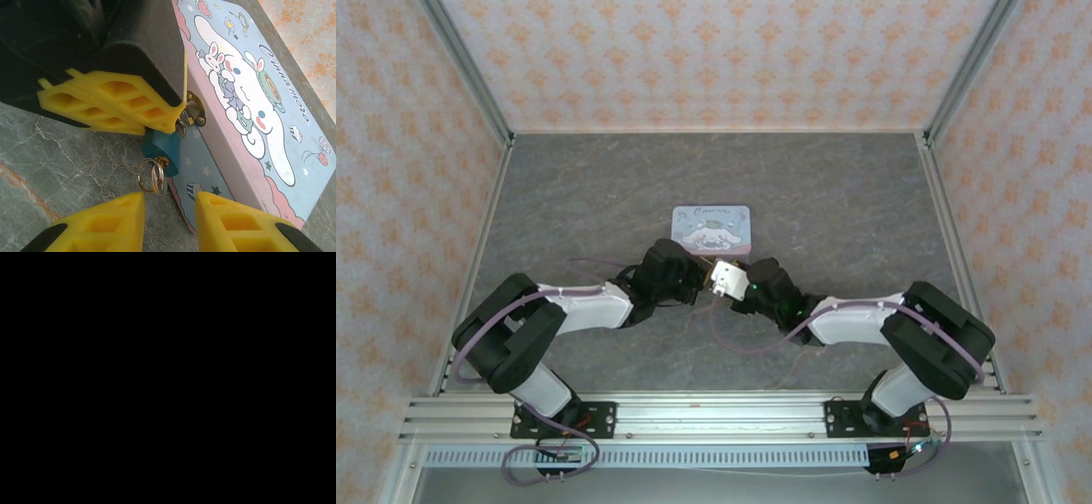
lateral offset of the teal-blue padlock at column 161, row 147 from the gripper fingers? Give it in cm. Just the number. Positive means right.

-0.4

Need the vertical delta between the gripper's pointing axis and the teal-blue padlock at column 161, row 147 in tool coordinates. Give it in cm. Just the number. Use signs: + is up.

2.1

